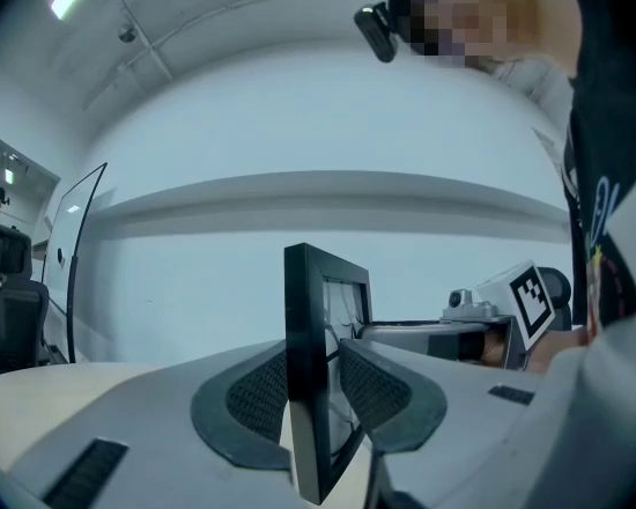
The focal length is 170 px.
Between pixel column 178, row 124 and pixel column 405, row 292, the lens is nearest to pixel column 405, row 292.
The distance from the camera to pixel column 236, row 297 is 24.6 in.
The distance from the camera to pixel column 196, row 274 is 26.0 in.
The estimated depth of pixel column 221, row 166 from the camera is 23.3 in.
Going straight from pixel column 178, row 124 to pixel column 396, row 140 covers 46.9 in.
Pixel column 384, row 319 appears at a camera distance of 22.6 in.
